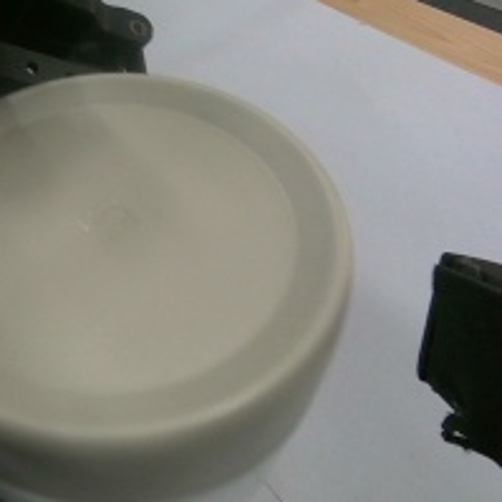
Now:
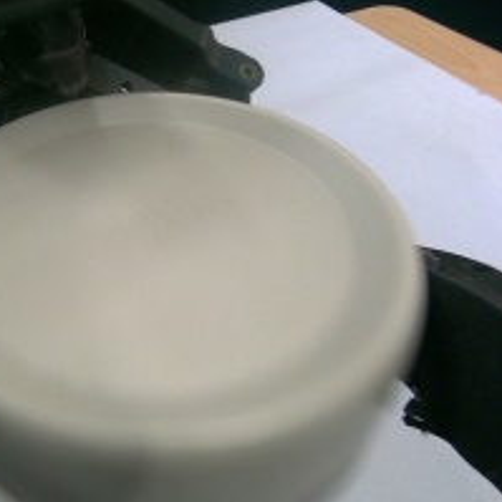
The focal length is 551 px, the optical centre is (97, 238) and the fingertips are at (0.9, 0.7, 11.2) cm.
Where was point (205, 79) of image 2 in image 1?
[98, 42]
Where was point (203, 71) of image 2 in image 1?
[95, 35]
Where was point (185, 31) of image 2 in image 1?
[74, 0]
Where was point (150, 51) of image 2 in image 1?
[40, 24]
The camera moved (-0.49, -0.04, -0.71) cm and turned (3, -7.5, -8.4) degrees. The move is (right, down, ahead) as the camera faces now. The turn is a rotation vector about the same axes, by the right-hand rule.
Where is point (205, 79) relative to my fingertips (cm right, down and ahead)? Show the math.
In image 1: (98, 42)
Lens distortion: small
Corrected for the turn = (98, 42) rotated by (-3, 7.5, 8.4) degrees = (196, 79)
Parallax in x = 196 − 205 = -9 px, too small to triangulate
Depth by eye ≈ 14.5 cm
Right of the camera = (x − centre x) × depth ÷ focal length = (205 − 97) × 14.5 ÷ 551 = 2.8 cm
Down from the camera = (y − centre y) × depth ÷ focal length = (79 − 238) × 14.5 ÷ 551 = -4.2 cm
Offset = (right, down, depth) − fingertips = (2.8, -4.2, 14.5) − (0.9, 0.7, 11.2) = (1.9, -4.9, 3.3) cm
Between the fingers? no
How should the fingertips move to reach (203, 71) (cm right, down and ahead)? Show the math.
In image 1: (95, 35)
Lens distortion: small
Corrected for the turn = (95, 35) rotated by (-3, 7.5, 8.4) degrees = (194, 72)
Parallax in x = 194 − 203 = -9 px, too small to triangulate
Depth by eye ≈ 14.3 cm
Right of the camera = (x − centre x) × depth ÷ focal length = (203 − 97) × 14.3 ÷ 551 = 2.8 cm
Down from the camera = (y − centre y) × depth ÷ focal length = (71 − 238) × 14.3 ÷ 551 = -4.3 cm
Offset = (right, down, depth) − fingertips = (2.8, -4.3, 14.3) − (0.9, 0.7, 11.2) = (1.9, -5.0, 3.1) cm
Between the fingers? no
